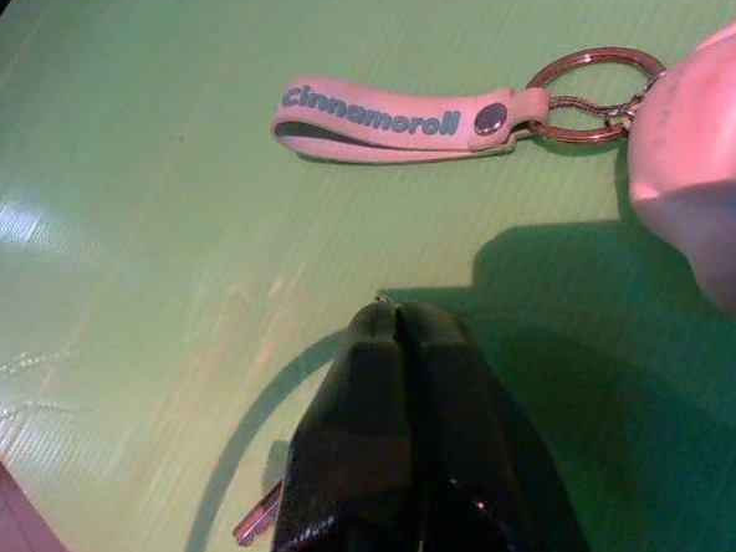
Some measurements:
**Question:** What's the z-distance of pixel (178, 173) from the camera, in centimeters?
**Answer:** 18.7 centimeters.

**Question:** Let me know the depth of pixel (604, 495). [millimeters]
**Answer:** Somewhere near 90 millimeters.

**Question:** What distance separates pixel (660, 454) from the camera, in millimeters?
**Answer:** About 88 millimeters from the camera.

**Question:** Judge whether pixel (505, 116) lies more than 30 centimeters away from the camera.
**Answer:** No

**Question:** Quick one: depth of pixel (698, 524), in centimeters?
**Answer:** It's about 8.3 centimeters away.

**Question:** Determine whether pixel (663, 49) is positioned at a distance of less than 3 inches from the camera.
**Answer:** No

